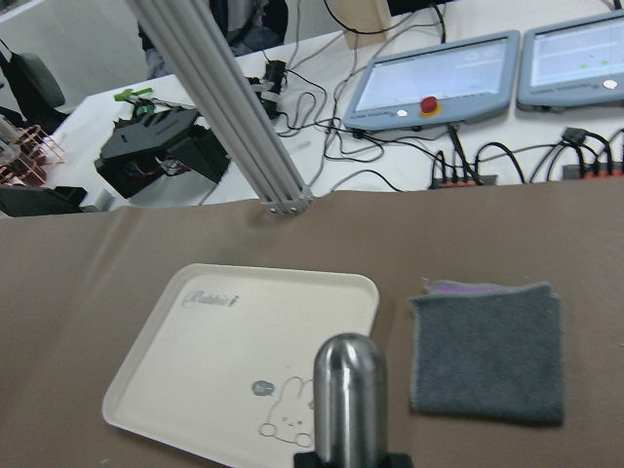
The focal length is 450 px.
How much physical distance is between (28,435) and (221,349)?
0.282 m

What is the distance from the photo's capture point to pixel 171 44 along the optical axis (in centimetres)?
45.6

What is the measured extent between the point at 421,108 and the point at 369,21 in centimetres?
36.7

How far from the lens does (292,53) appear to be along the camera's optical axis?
47.50 inches

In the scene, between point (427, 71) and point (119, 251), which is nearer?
point (119, 251)

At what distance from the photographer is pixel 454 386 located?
1.278 ft

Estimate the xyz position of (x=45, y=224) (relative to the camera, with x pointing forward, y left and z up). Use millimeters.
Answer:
(912, 543, 16)

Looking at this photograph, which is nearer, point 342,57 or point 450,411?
point 450,411

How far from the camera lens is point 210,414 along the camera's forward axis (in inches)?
18.92

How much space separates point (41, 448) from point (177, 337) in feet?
0.680

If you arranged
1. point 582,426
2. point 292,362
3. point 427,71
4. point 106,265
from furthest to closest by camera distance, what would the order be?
point 427,71 > point 106,265 > point 292,362 > point 582,426

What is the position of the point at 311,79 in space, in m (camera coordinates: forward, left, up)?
(1.075, 0.004, 0.365)

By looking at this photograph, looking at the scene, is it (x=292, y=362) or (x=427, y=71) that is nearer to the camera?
(x=292, y=362)

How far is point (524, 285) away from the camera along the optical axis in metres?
0.435

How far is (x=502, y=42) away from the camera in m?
0.815

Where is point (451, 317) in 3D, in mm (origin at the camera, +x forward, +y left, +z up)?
(433, -133, -81)

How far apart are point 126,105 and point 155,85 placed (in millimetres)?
114

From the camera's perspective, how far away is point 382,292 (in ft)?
1.616

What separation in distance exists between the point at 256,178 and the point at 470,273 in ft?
0.958

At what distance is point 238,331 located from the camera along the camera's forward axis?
0.537 metres

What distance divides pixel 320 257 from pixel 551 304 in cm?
25.9

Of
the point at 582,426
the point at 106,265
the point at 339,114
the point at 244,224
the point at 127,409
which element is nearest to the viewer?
the point at 582,426

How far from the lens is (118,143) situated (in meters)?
0.965
